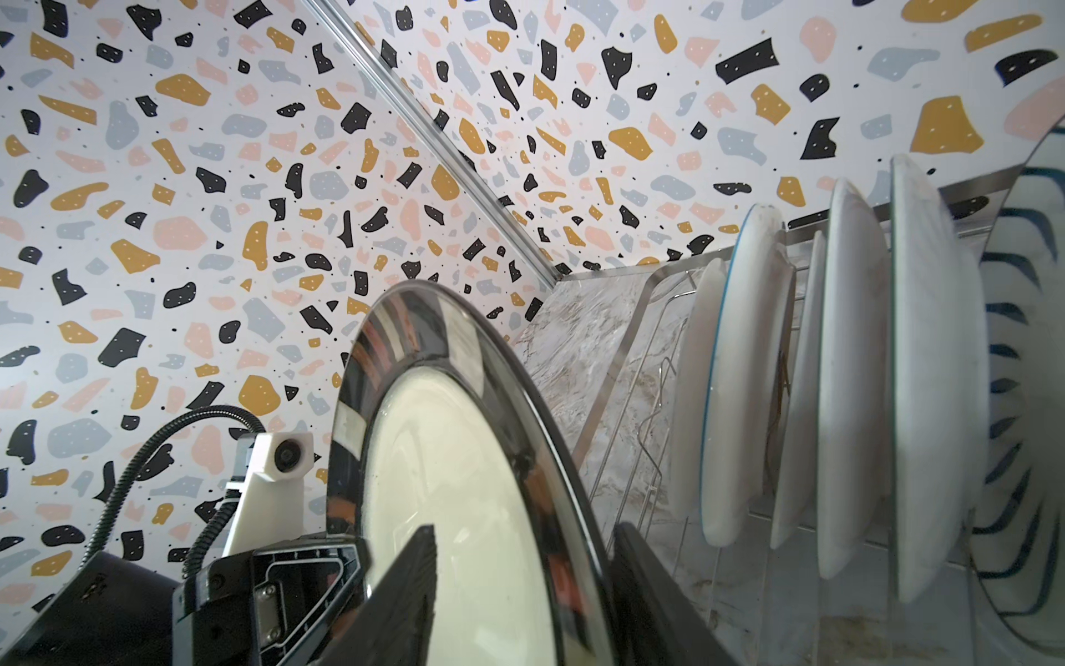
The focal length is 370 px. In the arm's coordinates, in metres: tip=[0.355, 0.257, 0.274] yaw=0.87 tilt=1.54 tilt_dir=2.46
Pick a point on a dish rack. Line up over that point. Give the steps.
Dish rack: at (782, 616)
Going straight down, the gripper lands at: (532, 552)
Offset right in the picture ≈ 0.018 m
Offset up in the picture ≈ 0.072 m (measured in the arm's xy plane; from this camera angle, the point appears below the landing spot)
Picture right, in the arm's axes = (cos(yaw), sin(yaw)) = (cos(0.87), sin(0.87)) = (0.645, 0.764)
Picture up, in the arm's axes = (-sin(yaw), cos(yaw)) = (-0.764, 0.645)
Move = offset right × picture right + offset up × picture up = 0.018 × (0.645, 0.764) + 0.072 × (-0.764, 0.645) = (-0.043, 0.060) m
Goal = tip + move = (0.355, 0.257) + (-0.043, 0.060) = (0.312, 0.317) m
Distance to move = √((-0.043)² + 0.060²) = 0.074 m
Already lined up (within 0.02 m)? 0.074 ≥ 0.02, so no
